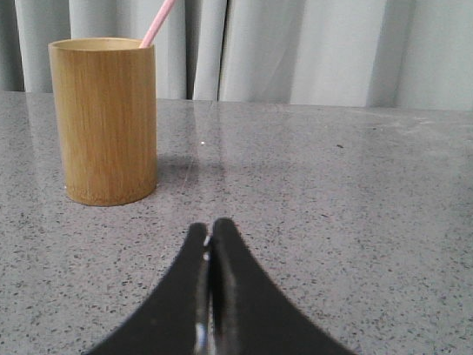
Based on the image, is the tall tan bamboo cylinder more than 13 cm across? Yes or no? No
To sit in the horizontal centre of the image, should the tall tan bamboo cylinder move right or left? Right
